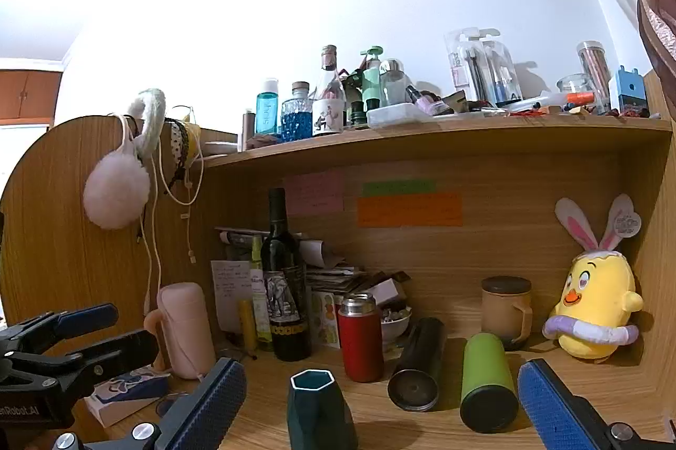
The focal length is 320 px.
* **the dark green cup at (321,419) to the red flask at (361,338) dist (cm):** 17.4
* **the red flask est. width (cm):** 6.1
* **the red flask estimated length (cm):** 13.4
